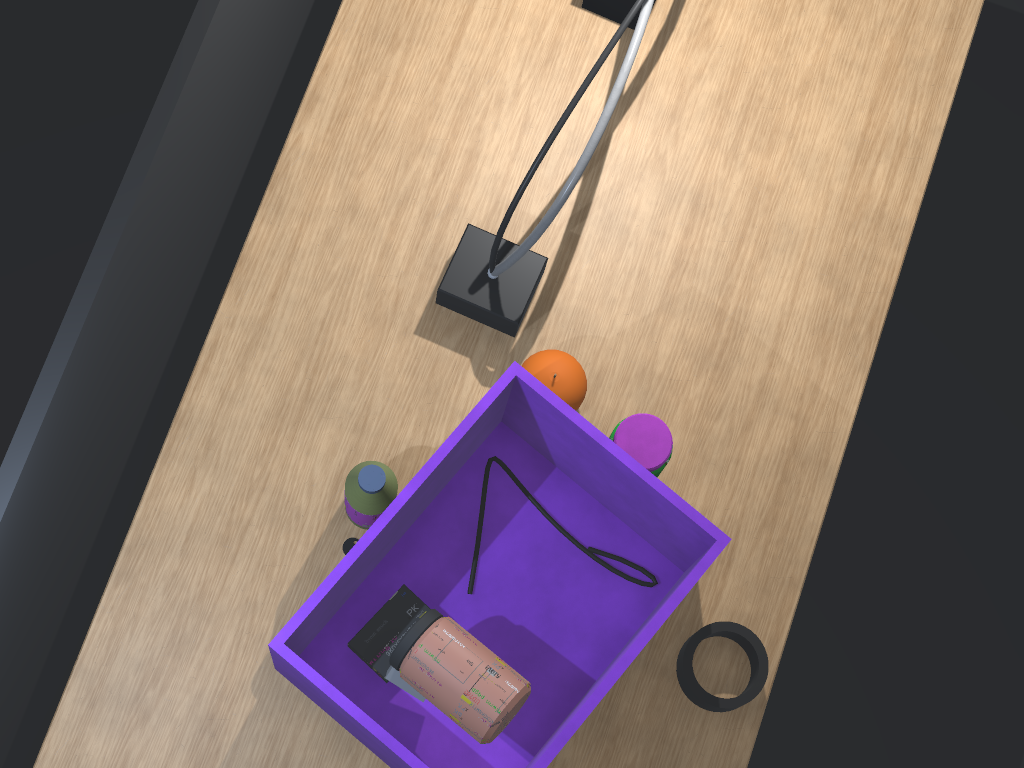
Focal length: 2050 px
1. depth from camera for the jar at 460,676
Report lengths in cm.
about 218 centimeters
2. Q: distance between the box at 387,630 and the bottle at 369,492? Report lengths in cm.
about 18 centimeters
3. Where along the depth axis is the bottle at 369,492, counting from the camera? Report lengths in cm.
about 223 centimeters
4. How much greater is the camera distance to the spot at 829,580 than to the box at 387,630? Report lengths in cm.
about 91 centimeters
5. Can you tell how far the spot at 636,541 is from the camera? Report lengths in cm.
about 239 centimeters
6. Camera distance of the spot at 721,511? Report lengths in cm.
about 241 centimeters
7. the spot at 413,747 further than 500 centimeters from cam
(Y/N)
N
